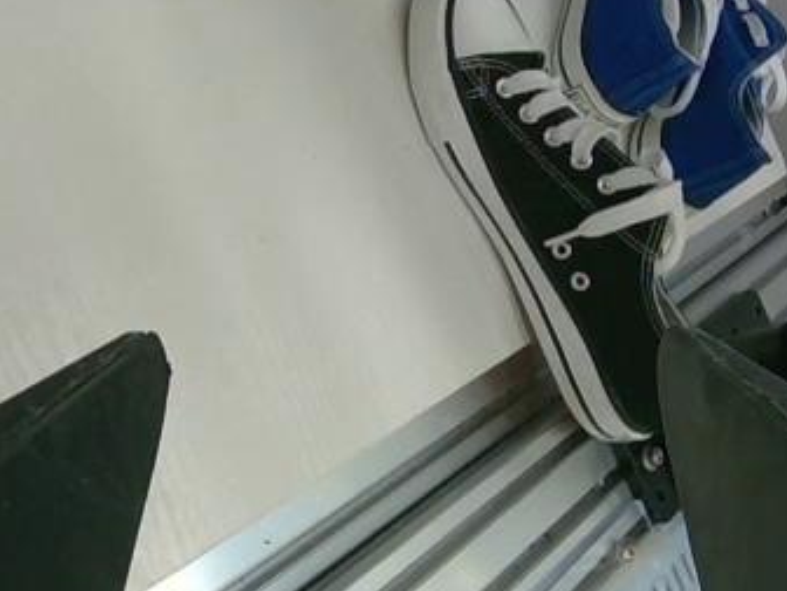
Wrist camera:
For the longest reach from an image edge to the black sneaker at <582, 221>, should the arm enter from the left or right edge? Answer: Left.
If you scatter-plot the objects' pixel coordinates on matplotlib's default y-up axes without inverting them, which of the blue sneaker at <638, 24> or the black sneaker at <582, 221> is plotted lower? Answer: The blue sneaker.
